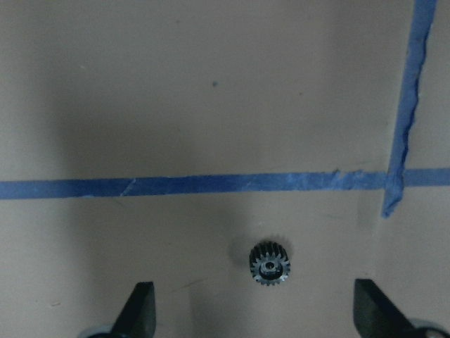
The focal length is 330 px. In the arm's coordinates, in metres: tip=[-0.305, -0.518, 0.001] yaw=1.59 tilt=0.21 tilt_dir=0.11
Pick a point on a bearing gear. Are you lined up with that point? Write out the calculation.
Bearing gear: at (269, 260)
Where the gripper would land: (248, 262)
Offset right in the picture: about 0.012 m
Offset up in the picture: about 0.001 m
Picture right, in the arm's axes = (cos(yaw), sin(yaw)) = (cos(1.59), sin(1.59)) = (-0.019, 1.000)
Picture up, in the arm's axes = (-sin(yaw), cos(yaw)) = (-1.000, -0.019)
Move = offset right * picture right + offset up * picture up = 0.012 * (-0.019, 1.000) + 0.001 * (-1.000, -0.019) = (-0.001, 0.012) m
Goal = tip + move = (-0.305, -0.518) + (-0.001, 0.012) = (-0.306, -0.506) m
Length of the move = sqrt((-0.001)^2 + 0.012^2) = 0.012 m
Lined up (within 0.02 m)? 0.012 < 0.02, so yes
